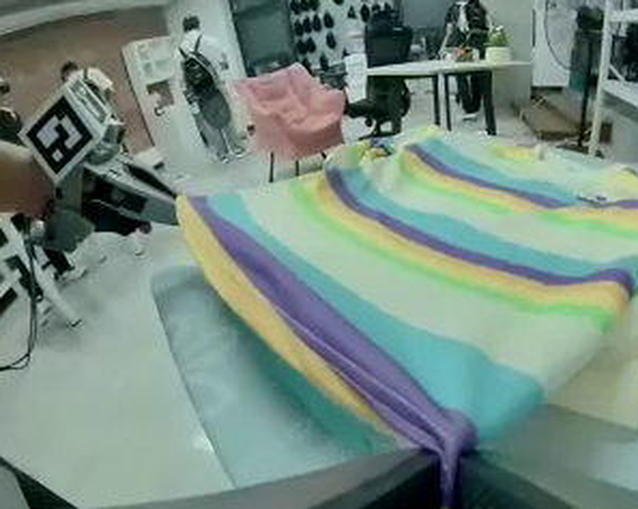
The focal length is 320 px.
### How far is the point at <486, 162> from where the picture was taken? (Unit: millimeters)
447

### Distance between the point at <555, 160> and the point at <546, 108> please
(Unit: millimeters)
3597

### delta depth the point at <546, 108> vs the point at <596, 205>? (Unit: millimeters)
2646

